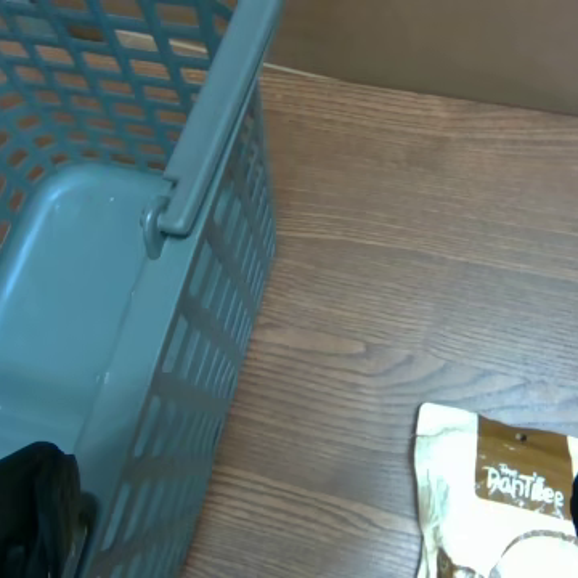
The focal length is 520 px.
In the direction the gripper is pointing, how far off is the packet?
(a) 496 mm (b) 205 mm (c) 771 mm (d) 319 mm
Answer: (b)
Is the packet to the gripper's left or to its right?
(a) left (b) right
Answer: (b)
